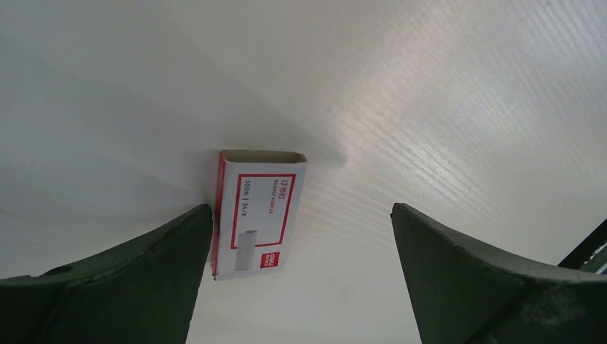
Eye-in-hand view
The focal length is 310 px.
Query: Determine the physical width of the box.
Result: about 3.9 centimeters
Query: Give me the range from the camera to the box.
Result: about 13.8 centimeters
